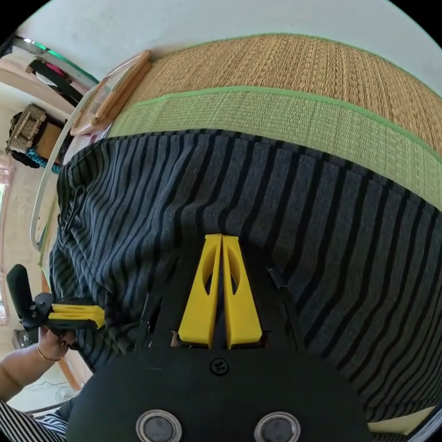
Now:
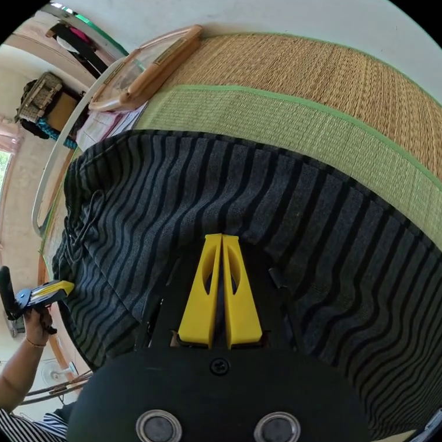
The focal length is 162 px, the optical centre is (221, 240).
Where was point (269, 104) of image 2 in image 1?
[187, 101]
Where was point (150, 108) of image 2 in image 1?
[116, 125]
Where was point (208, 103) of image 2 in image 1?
[150, 113]
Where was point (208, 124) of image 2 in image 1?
[148, 128]
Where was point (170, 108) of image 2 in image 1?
[127, 123]
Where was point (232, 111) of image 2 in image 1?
[163, 114]
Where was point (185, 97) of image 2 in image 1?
[137, 112]
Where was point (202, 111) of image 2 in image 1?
[145, 120]
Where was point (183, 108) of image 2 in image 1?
[134, 121]
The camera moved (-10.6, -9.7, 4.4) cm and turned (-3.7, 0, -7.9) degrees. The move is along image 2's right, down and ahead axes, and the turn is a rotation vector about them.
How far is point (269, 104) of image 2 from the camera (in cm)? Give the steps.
In image 1: (187, 101)
Lens distortion: too large to triangulate
Estimated depth: about 20.1 cm
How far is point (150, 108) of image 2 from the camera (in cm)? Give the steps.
In image 1: (116, 125)
Lens distortion: too large to triangulate
Estimated depth: about 30.5 cm
